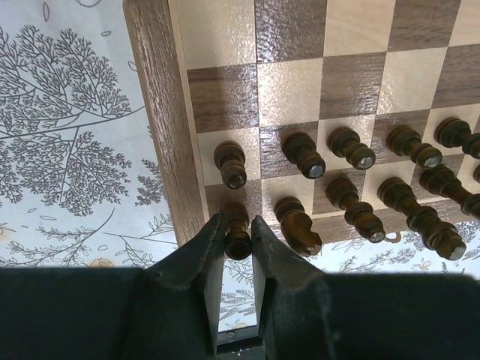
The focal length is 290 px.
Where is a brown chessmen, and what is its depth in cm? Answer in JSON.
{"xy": [342, 193], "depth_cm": 16.1}
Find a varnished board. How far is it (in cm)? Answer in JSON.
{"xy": [275, 69], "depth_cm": 13.2}
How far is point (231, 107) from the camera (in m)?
0.138
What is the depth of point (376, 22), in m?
0.127
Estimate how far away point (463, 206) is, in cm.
15.0
